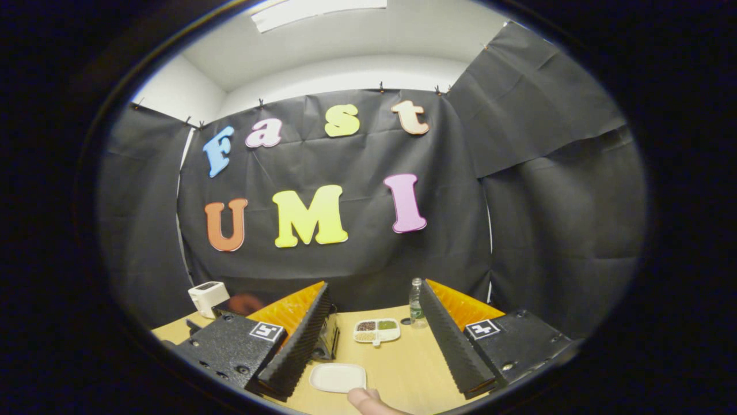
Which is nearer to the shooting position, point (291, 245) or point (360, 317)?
point (360, 317)

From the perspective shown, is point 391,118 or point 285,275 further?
point 391,118

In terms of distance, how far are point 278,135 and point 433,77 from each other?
130.9cm

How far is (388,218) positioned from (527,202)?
638mm

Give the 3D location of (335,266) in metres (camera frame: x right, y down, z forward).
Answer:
(-0.157, 0.287, 0.801)

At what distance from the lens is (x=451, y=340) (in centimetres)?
6.7

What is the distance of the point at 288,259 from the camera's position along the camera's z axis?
0.790 m

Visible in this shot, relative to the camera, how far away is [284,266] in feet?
2.556

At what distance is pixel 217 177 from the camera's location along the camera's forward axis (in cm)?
78.5

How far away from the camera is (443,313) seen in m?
0.090

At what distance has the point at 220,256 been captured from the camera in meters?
0.736

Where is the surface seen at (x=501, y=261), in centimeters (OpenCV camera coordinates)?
(65.0, 28.4, 70.8)

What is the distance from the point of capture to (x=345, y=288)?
782 millimetres

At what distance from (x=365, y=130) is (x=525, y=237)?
1002mm

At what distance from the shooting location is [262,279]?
2.457 feet

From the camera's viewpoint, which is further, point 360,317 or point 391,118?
point 391,118

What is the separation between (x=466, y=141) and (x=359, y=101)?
28.20 inches
